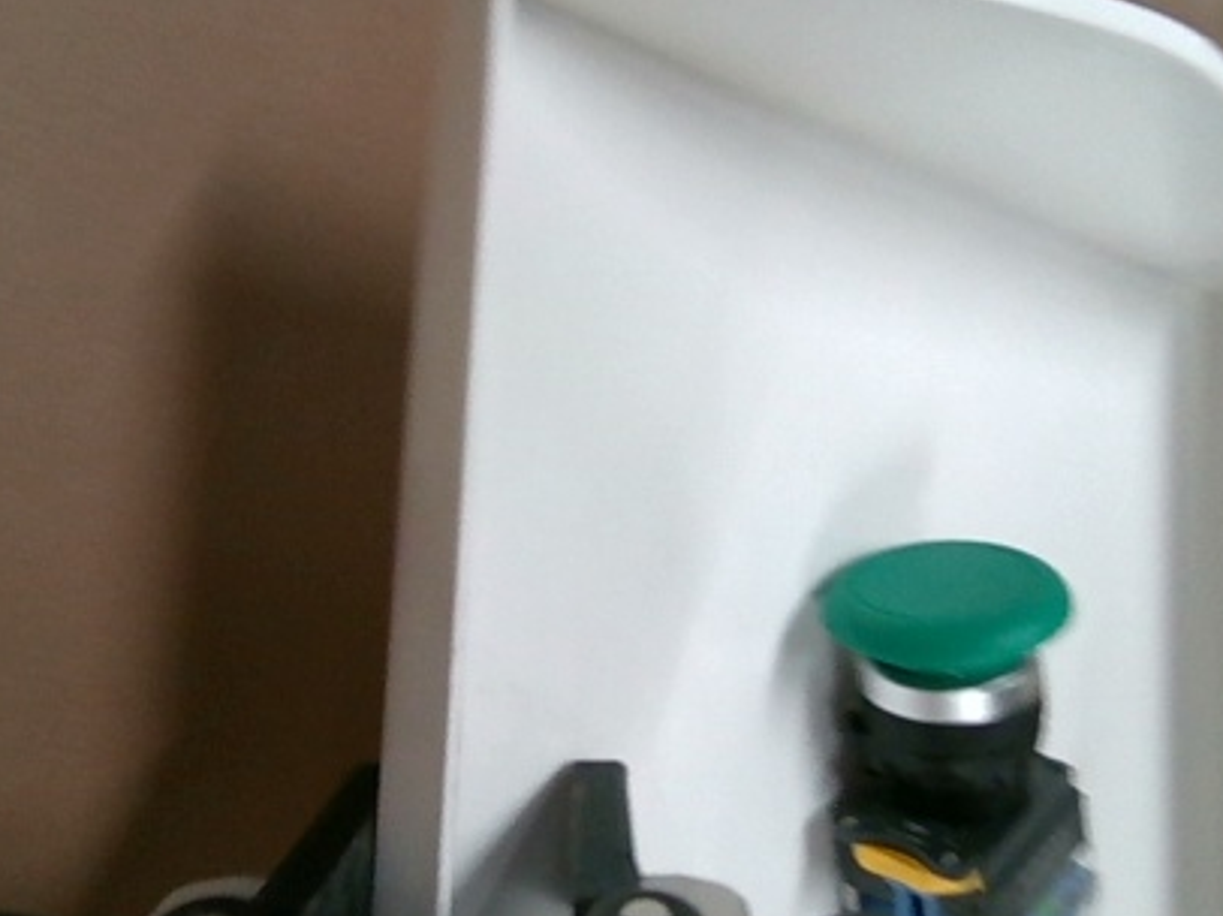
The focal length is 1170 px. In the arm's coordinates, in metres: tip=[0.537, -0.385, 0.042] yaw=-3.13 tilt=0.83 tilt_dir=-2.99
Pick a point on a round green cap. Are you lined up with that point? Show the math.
Round green cap: pixel (950, 613)
Spot straight below the gripper: (481, 828)
Error right in the image ~ 0.066 m
Error up in the image ~ 0.024 m
Image right, in the arm's axes = (cos(yaw), sin(yaw)) = (cos(-3.13), sin(-3.13)) = (-1.000, -0.012)
Image up, in the arm's axes = (-sin(yaw), cos(yaw)) = (0.012, -1.000)
Move = error right * image right + error up * image up = 0.066 * (-1.000, -0.012) + 0.024 * (0.012, -1.000) = (-0.066, -0.025) m
New position = tip + move = (0.537, -0.385) + (-0.066, -0.025) = (0.471, -0.410) m
Distance to move = sqrt((-0.066)**2 + (-0.025)**2) = 0.071 m
Lined up (within 0.02 m)? 0.071 >= 0.02, so no
